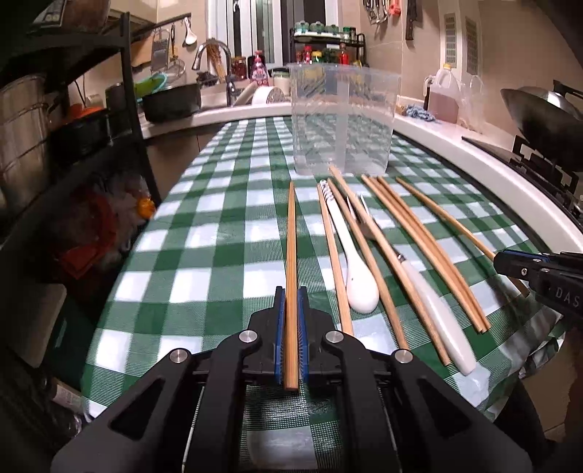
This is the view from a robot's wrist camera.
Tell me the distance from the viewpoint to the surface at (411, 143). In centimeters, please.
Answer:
46.1 cm.
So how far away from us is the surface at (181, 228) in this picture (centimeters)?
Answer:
21.3 cm.
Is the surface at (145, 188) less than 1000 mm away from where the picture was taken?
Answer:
Yes.
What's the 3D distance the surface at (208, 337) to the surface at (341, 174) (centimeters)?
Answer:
26.6 cm.
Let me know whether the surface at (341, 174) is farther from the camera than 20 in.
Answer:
No.
